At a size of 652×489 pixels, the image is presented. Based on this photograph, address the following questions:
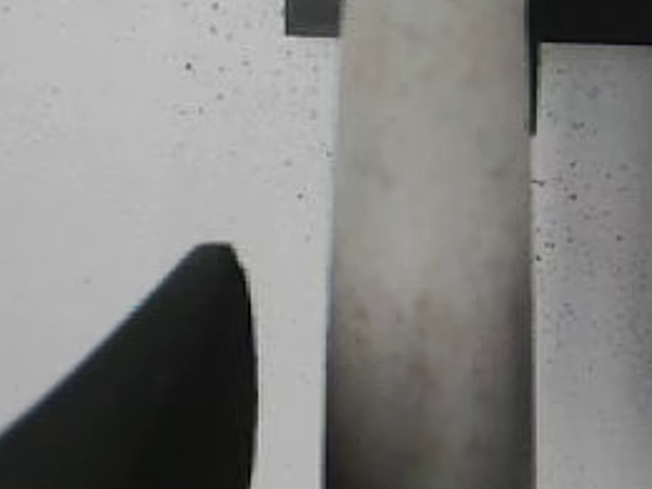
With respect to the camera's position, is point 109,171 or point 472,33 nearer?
point 472,33

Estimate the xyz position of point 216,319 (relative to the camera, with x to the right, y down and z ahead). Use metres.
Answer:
(-0.009, 0.006, 0.112)

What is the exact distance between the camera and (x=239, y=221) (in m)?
0.256

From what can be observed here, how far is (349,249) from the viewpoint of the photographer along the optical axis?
0.340 ft

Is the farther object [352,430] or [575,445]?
[575,445]

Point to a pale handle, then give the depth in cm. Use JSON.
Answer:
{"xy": [427, 174], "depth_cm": 9.9}

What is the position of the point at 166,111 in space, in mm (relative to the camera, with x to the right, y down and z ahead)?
(-32, -27, 253)

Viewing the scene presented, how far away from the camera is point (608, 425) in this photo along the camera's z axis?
0.255 metres

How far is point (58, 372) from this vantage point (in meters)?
0.270

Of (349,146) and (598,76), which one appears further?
(598,76)

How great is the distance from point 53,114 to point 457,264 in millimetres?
172

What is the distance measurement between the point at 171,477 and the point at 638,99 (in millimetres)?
164

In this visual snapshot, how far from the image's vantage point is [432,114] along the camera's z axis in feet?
0.324

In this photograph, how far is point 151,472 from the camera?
91mm

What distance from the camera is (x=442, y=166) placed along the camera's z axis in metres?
0.099

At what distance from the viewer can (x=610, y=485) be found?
25.8cm

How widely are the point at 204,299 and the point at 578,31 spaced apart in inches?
5.56
